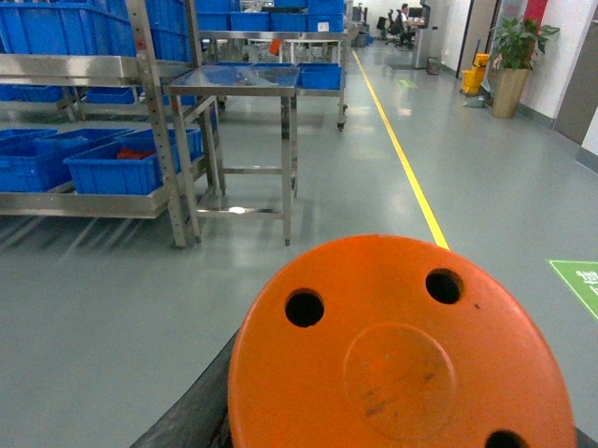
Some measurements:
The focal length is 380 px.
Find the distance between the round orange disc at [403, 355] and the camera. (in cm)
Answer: 7.4
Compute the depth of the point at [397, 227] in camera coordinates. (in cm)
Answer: 213.5
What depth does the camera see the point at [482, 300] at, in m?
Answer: 0.080
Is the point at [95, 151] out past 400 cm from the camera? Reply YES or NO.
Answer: NO
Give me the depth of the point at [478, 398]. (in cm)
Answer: 6.9
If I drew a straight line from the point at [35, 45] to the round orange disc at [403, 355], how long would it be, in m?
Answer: 1.706
